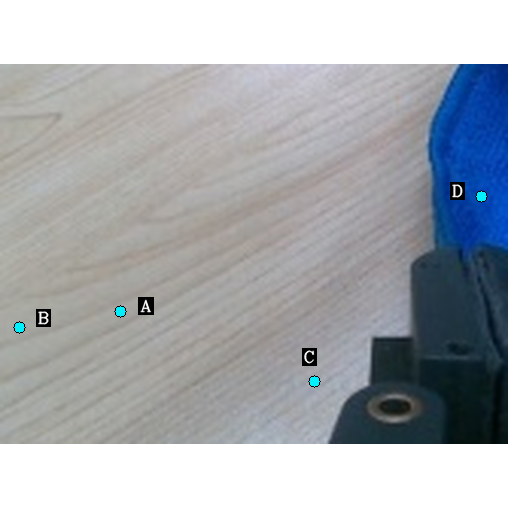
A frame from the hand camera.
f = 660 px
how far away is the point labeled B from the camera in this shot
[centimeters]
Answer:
17.2 centimeters
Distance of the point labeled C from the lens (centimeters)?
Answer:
15.0 centimeters
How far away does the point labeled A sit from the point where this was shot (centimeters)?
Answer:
16.9 centimeters
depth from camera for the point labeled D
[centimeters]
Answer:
15.5 centimeters
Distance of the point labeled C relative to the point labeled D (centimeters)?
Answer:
6.0 centimeters
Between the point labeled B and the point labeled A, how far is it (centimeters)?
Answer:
2.3 centimeters
